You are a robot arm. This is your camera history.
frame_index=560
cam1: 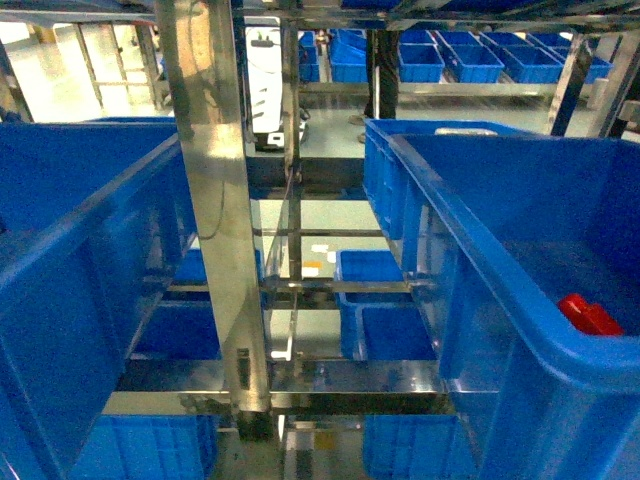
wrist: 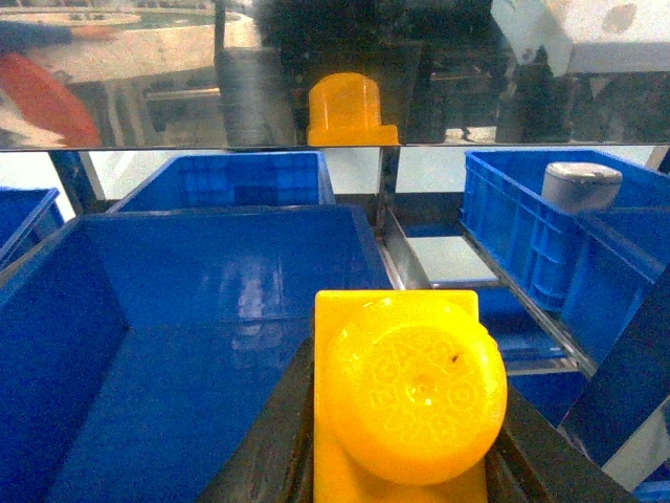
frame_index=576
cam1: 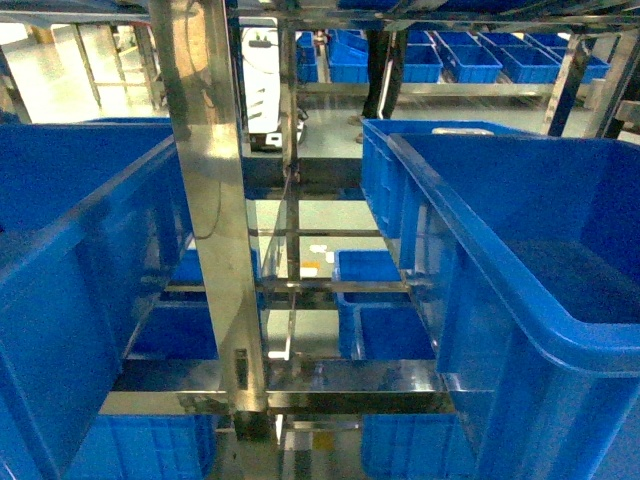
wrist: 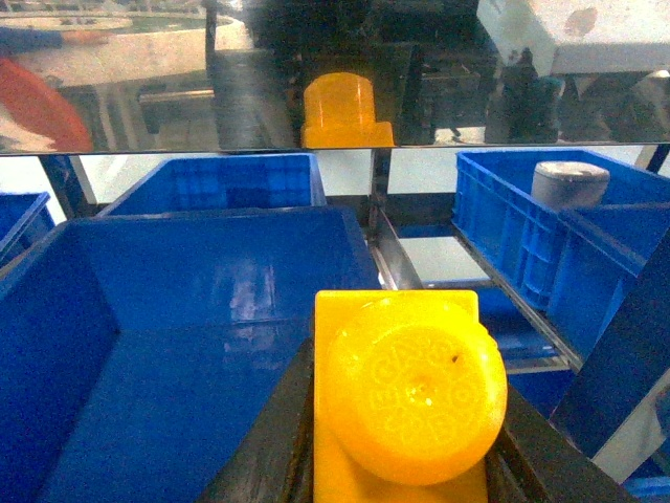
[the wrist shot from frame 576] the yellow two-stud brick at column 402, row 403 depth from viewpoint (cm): 6.3
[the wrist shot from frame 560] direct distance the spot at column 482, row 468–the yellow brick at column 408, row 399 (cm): 2.4
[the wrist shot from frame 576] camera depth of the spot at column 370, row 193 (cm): 97.6
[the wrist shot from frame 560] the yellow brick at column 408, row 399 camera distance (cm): 6.3
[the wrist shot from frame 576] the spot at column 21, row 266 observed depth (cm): 42.4
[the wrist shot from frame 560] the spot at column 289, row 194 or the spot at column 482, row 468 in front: spot at column 482, row 468
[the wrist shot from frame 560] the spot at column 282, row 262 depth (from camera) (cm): 56.8
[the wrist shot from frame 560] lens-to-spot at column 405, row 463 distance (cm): 6.4
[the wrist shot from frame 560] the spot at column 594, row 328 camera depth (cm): 54.3
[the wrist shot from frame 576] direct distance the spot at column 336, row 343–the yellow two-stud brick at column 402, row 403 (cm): 1.7
